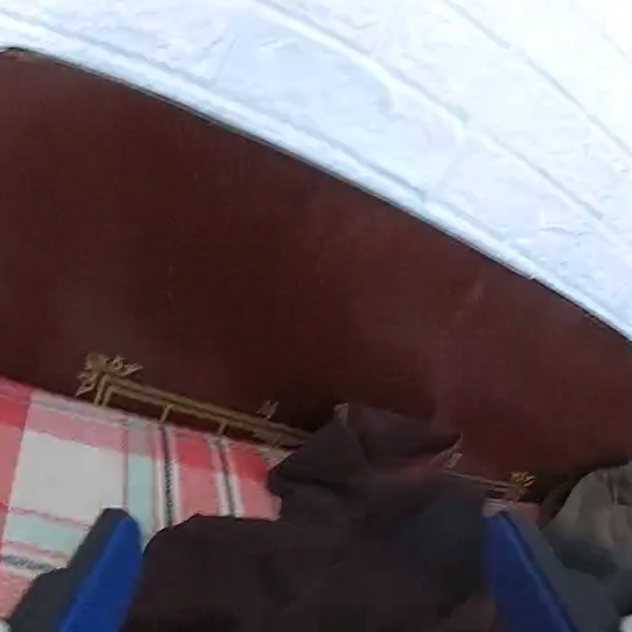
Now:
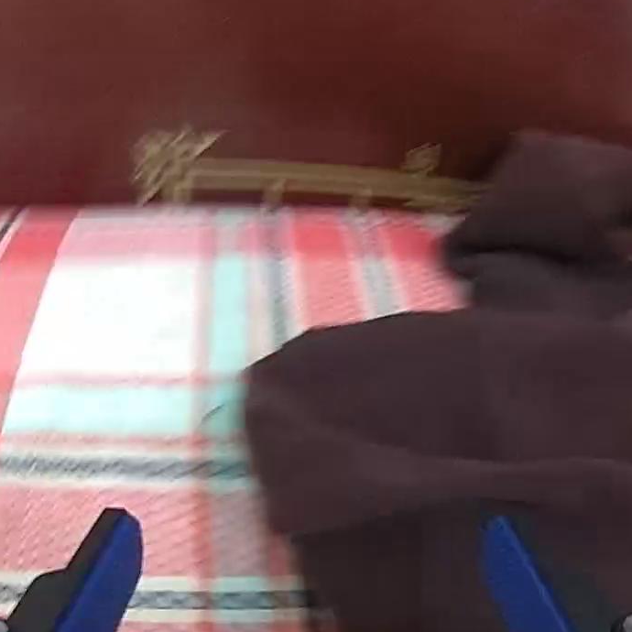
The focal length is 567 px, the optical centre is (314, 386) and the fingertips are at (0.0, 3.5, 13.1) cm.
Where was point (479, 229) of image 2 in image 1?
[295, 464]
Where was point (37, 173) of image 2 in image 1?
[0, 346]
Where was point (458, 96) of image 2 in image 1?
[303, 373]
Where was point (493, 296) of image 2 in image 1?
[298, 511]
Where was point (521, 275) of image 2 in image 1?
[317, 500]
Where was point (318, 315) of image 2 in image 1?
[193, 507]
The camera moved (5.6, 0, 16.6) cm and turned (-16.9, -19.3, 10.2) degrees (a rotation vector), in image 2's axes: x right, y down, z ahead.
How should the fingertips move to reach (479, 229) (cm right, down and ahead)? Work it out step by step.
Match in image 1: (295, 464)
Lens distortion: too large to triangulate
Depth ≈ 28.0 cm
Right of the camera ≈ 8.6 cm
Down from the camera ≈ -8.2 cm
Offset = (right, down, depth) − fingertips = (8.6, -8.2, 28.0) − (0.0, 3.5, 13.1) = (8.6, -11.7, 14.9) cm
If I closed now, would that point be between the fingertips? no
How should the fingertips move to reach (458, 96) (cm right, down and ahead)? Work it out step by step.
Match in image 1: (303, 373)
Lens distortion: too large to triangulate
Depth ≈ 27.3 cm
Right of the camera ≈ 7.8 cm
Down from the camera ≈ -15.8 cm
Offset = (right, down, depth) − fingertips = (7.8, -15.8, 27.3) − (0.0, 3.5, 13.1) = (7.8, -19.3, 14.2) cm
If I closed now, would that point be between the fingertips? no
